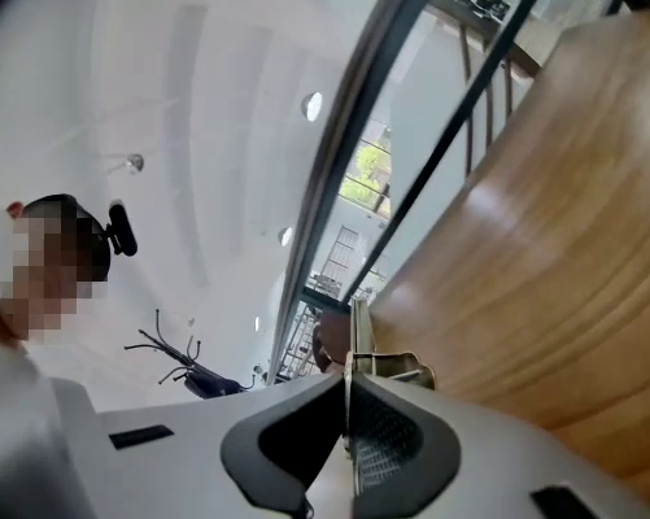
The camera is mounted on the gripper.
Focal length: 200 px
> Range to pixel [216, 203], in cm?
Somewhere near 406.7cm.
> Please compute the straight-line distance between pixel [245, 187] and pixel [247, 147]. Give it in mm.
Around 1016mm, point to point.
